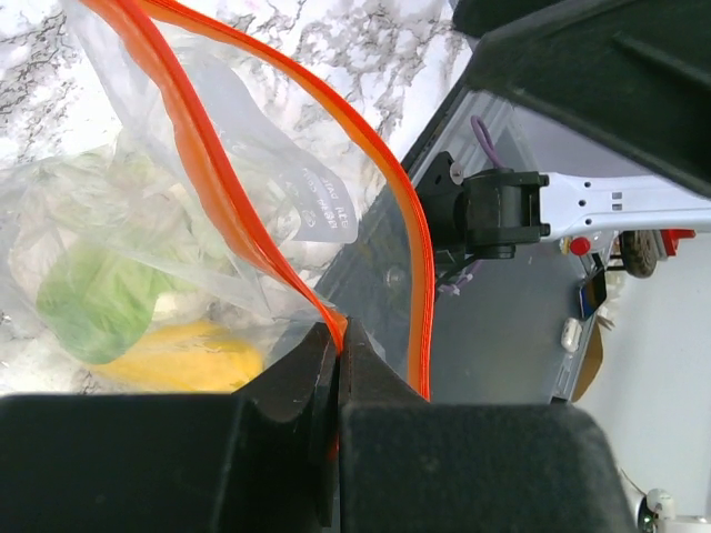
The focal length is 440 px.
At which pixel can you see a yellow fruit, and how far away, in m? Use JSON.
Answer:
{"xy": [190, 360], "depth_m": 0.316}

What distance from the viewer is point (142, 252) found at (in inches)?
11.51

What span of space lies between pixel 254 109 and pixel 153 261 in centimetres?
16.5

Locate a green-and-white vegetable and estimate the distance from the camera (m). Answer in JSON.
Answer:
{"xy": [94, 300], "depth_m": 0.271}

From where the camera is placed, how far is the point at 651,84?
113mm

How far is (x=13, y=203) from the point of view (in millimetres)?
264

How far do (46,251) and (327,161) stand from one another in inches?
9.86

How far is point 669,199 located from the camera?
1.253 feet

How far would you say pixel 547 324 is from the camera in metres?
0.767

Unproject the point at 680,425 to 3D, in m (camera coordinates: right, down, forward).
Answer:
(1.505, 0.720, 2.011)

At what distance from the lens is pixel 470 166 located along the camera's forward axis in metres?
0.605

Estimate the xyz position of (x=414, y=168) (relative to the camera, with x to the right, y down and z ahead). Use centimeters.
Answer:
(6.8, -12.4, 52.1)

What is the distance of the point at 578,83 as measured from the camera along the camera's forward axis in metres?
0.116

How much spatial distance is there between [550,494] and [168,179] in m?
0.349

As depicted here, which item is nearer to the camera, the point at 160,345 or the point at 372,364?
the point at 372,364

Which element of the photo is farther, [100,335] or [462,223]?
[462,223]

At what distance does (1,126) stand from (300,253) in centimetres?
23.1

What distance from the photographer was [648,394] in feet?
7.177

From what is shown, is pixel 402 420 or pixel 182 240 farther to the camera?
pixel 182 240
